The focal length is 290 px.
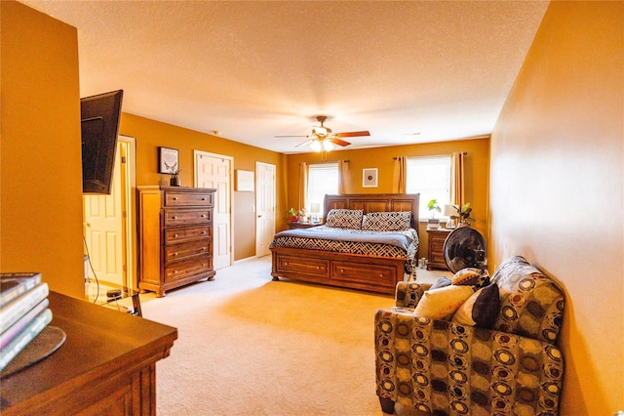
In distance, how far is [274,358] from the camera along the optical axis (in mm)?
2285

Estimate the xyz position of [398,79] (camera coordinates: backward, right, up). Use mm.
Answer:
(-2695, 794, 1180)

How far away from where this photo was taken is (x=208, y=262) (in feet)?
14.5

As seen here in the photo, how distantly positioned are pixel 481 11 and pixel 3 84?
271 centimetres

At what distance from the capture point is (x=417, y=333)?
1.61m

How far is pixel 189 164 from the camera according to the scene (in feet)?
15.4

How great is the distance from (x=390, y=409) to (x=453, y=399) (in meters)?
0.38

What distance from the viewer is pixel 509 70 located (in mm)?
2500

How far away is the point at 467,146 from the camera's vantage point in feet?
17.7

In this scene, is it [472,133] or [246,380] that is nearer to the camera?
[246,380]

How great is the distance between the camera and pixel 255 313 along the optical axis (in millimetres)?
3180

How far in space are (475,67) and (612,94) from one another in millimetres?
1706

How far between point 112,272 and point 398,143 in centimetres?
525

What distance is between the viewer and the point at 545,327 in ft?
4.63

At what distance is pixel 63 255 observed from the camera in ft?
6.13

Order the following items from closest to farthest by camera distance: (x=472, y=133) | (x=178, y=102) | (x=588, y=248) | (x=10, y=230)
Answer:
(x=588, y=248) → (x=10, y=230) → (x=178, y=102) → (x=472, y=133)

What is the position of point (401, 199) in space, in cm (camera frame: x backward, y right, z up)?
(-579, 177, 16)

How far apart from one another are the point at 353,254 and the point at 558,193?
272cm

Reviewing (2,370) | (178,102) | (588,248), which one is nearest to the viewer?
(2,370)

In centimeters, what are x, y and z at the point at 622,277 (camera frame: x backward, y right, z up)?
(-92, 98, -22)

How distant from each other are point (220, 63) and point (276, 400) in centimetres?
249

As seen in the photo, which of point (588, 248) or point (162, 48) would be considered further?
point (162, 48)

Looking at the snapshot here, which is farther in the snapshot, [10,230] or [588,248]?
[10,230]
